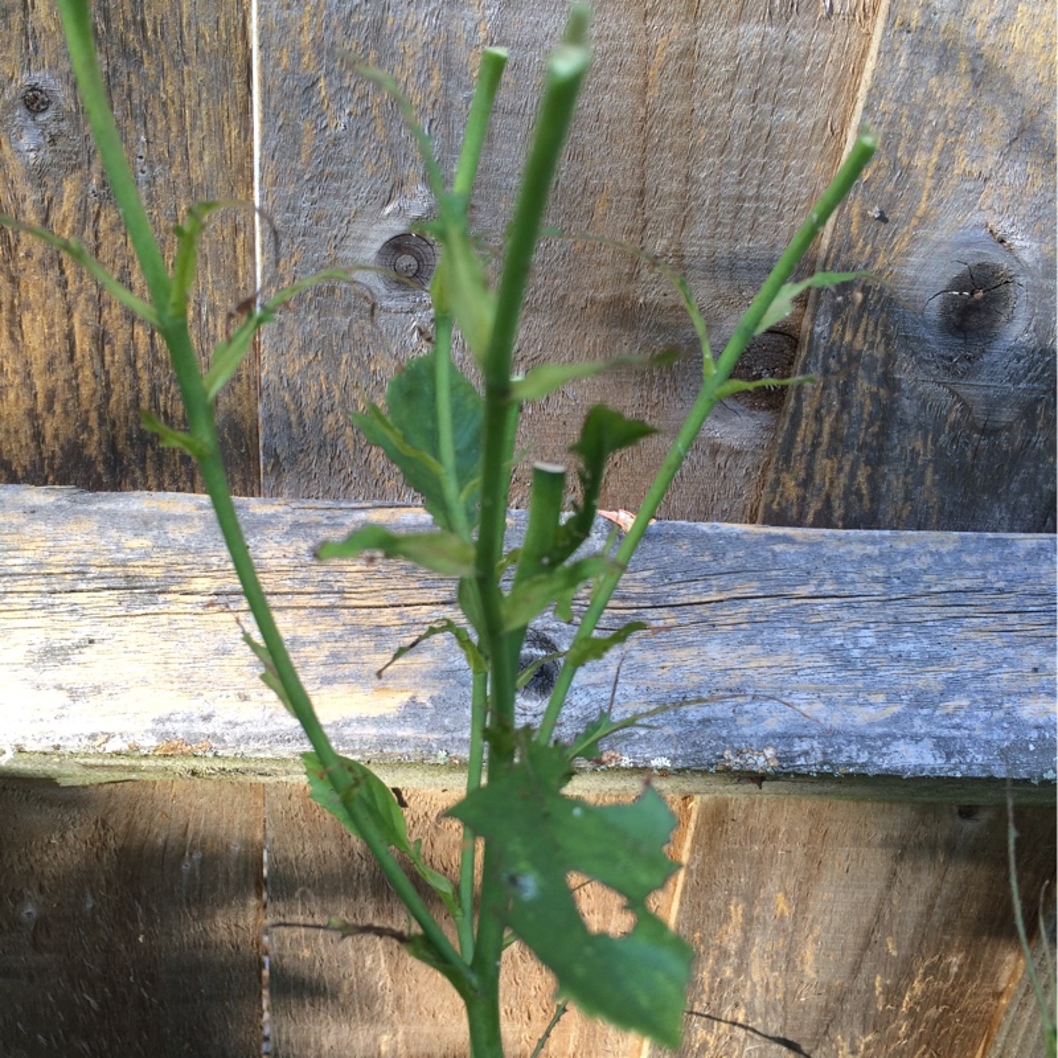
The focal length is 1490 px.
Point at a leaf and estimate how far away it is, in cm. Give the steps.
Position in the image: (601, 856)
Edges: (516, 766), (675, 1044)
Size in the image = √((675 - 516)² + (1044 - 766)²) = 320 px
Physical size ≈ 8.4 cm
Distance = focal length · physical size / size in the image = 1490 · 8.4 / 320 = 39.1 cm
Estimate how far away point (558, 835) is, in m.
0.400
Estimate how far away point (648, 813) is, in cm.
41.5
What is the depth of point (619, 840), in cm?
40.1
